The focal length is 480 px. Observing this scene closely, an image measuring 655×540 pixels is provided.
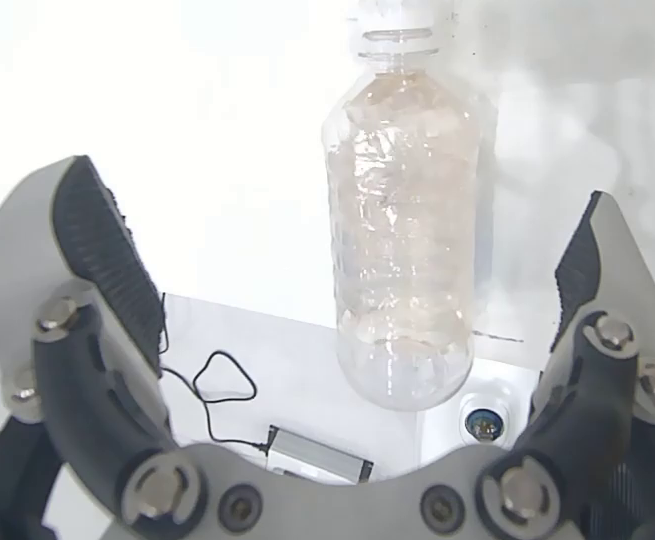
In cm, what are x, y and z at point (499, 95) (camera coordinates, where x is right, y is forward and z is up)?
(7.7, 20.1, 7.7)

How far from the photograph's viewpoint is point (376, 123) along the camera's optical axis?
0.603 ft

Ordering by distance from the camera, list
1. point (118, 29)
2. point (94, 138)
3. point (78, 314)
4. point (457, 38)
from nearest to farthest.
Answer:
point (78, 314), point (457, 38), point (118, 29), point (94, 138)

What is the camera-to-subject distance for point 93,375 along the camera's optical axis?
8.2 centimetres

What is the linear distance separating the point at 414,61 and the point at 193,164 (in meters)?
0.151

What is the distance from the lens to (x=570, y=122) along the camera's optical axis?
0.198 m

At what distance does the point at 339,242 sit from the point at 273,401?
3.840 ft

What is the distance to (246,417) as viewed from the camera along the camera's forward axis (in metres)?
1.386

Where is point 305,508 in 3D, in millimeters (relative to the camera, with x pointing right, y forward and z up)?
(-3, 64, -28)

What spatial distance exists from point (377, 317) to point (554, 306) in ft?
0.325

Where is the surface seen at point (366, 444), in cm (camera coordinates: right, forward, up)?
(10.1, 130.0, -43.3)

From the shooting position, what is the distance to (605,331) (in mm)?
89

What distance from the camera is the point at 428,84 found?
18.7cm

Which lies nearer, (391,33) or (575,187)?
(391,33)

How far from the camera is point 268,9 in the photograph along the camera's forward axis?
20.9cm

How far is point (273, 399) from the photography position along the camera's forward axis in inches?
51.87

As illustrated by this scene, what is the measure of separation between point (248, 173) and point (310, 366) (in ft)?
3.272

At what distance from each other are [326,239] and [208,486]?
0.684 ft

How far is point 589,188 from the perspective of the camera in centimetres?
21.2

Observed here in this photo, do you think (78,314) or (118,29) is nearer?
(78,314)

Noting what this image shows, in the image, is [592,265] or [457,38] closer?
[592,265]

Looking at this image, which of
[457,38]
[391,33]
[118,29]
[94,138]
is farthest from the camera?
[94,138]

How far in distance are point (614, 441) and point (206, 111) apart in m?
0.233
